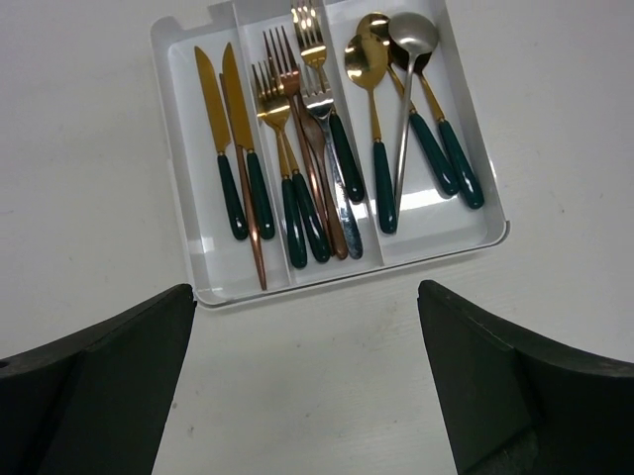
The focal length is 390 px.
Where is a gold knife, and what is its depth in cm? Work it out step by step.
Pixel: (219, 124)
Opposite edges: (203, 53), (242, 239)
Size in pixels = sqrt((242 - 203)^2 + (239 - 53)^2) = 190 px
True size: about 18.6 cm
Depth = focal length * true size / size in pixels = 390 * 18.6 / 190 = 38.2 cm
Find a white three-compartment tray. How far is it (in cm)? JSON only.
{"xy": [439, 227], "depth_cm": 35.2}
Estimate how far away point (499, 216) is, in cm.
32.3
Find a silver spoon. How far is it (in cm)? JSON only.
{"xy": [412, 32], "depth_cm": 35.1}
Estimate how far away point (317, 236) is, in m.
0.347
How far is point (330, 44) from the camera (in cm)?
36.6
